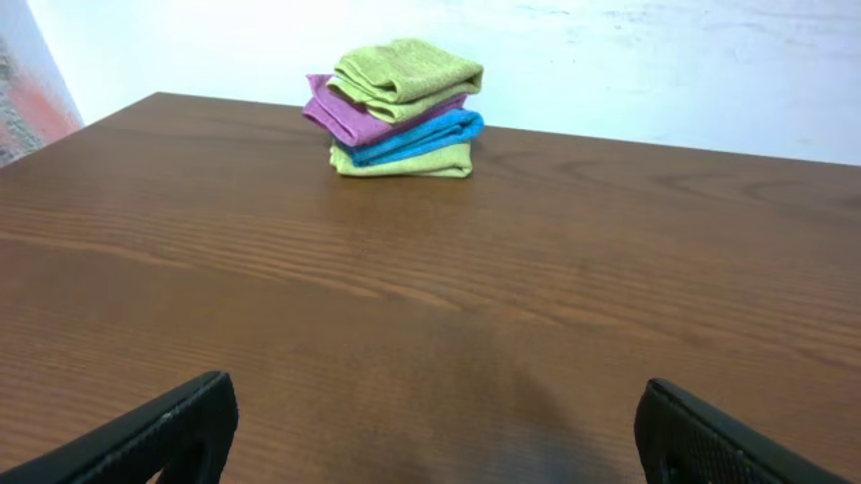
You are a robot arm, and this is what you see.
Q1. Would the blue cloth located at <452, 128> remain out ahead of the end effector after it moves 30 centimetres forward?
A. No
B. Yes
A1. B.

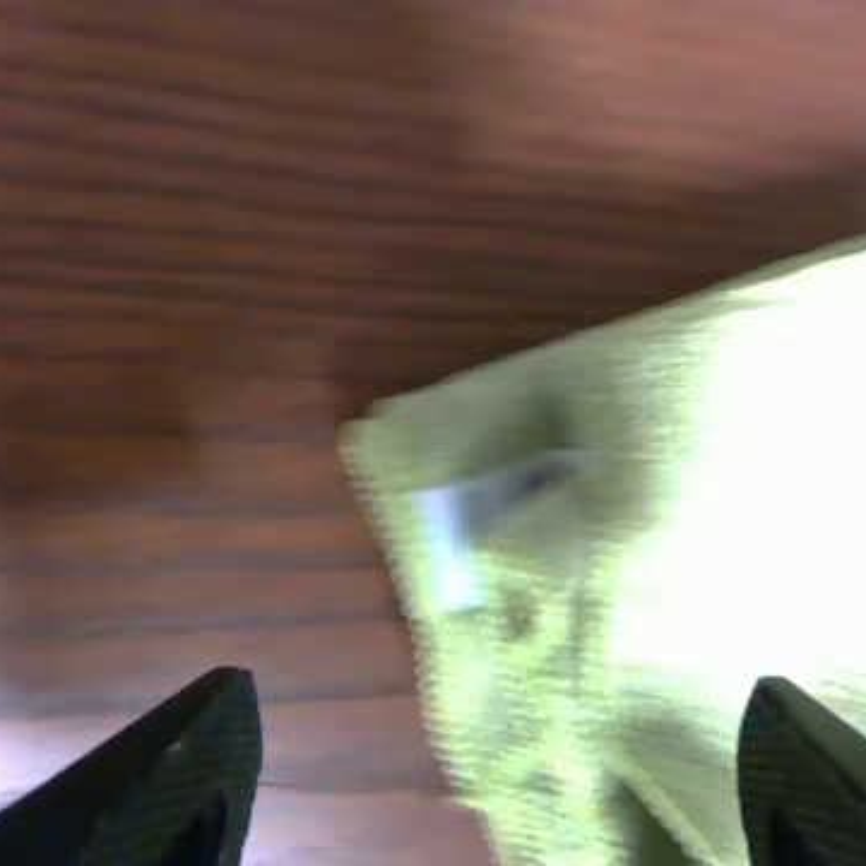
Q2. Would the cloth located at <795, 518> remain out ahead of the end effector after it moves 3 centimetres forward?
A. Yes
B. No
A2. A.

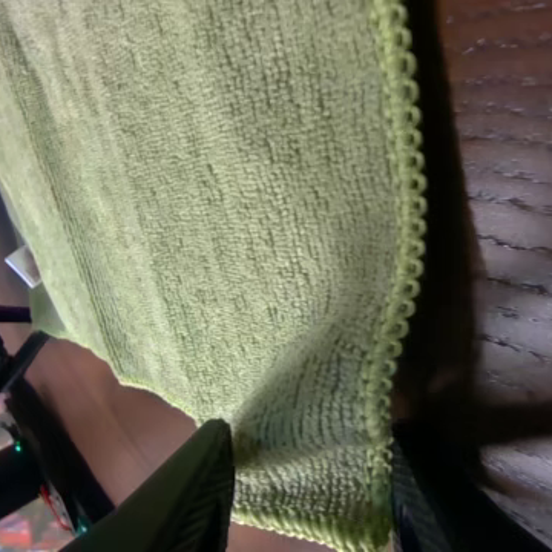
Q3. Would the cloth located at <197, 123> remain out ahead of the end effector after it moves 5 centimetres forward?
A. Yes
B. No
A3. B.

